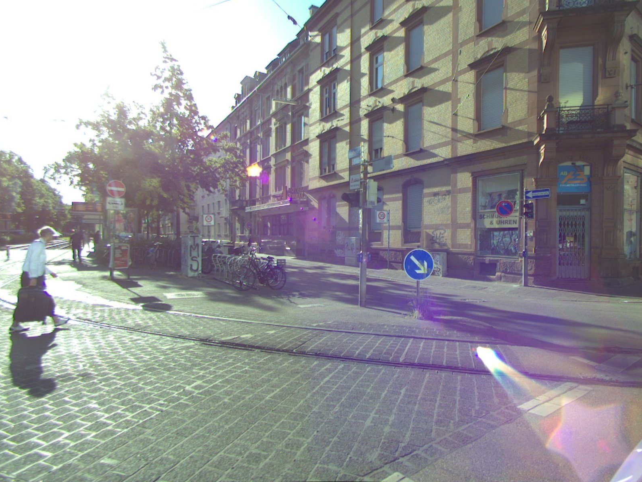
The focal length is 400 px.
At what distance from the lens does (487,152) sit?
49.6 feet

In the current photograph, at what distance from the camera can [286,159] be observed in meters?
32.8

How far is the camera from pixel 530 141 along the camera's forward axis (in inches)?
531

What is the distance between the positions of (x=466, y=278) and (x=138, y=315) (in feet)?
40.3

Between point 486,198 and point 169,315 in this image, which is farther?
point 486,198

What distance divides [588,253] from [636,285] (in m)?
1.64

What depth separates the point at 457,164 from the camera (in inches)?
655

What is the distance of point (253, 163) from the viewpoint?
4083 cm

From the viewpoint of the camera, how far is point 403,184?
19952 millimetres

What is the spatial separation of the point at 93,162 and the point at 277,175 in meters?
15.4

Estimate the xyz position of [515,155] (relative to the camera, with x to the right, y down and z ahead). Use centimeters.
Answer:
(710, -302, 1422)

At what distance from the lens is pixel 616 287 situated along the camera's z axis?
1247cm

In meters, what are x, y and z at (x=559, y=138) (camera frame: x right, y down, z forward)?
(7.65, -3.16, 12.39)

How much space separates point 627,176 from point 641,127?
2036 mm

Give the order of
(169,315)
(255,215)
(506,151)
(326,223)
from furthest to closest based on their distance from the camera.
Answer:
(255,215), (326,223), (506,151), (169,315)

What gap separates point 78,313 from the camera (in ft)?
28.8

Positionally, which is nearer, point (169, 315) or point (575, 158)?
point (169, 315)

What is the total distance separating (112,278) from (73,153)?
979 inches

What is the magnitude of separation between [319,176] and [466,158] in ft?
43.5

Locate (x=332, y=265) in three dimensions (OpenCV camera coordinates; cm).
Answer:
(70, 144, 2458)

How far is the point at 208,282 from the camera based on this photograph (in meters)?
14.9

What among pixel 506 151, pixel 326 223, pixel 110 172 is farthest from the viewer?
pixel 110 172

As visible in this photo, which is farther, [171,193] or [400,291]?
[171,193]
